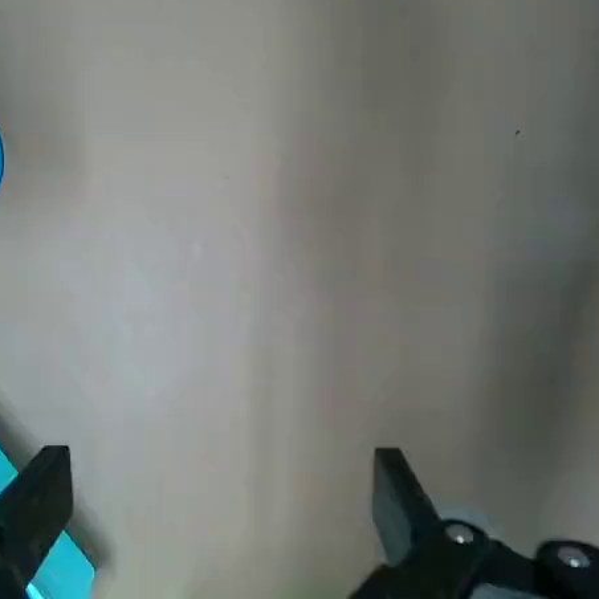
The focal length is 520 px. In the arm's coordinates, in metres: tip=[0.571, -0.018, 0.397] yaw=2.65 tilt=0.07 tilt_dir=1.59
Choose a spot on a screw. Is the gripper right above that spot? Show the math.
Screw: pixel (570, 555)
Going straight down, the gripper lands at: (238, 266)
Gap right in the image ≈ 0.062 m
Gap up in the image ≈ 0.015 m (as if seen from straight overhead; perspective puts the point's pixel below the landing spot)
Image right, in the arm's axes = (cos(yaw), sin(yaw)) = (cos(2.65), sin(2.65)) = (-0.882, 0.472)
Image up, in the arm's axes = (-sin(yaw), cos(yaw)) = (-0.472, -0.882)
Move = gap right × image right + gap up × image up = 0.062 × (-0.882, 0.472) + 0.015 × (-0.472, -0.882) = (-0.062, 0.016) m
Goal = tip + move = (0.571, -0.018) + (-0.062, 0.016) = (0.509, -0.002) m
Distance to move = √((-0.062)² + 0.016²) = 0.064 m
Lined up (within 0.02 m)? 0.064 ≥ 0.02, so no
